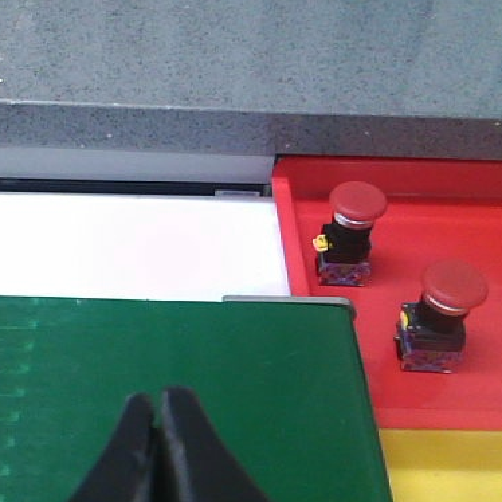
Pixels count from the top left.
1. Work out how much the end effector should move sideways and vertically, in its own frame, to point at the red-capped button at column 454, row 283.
17.8 cm right, then 7.9 cm down.
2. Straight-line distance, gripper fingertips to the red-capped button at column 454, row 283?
32.9 cm.
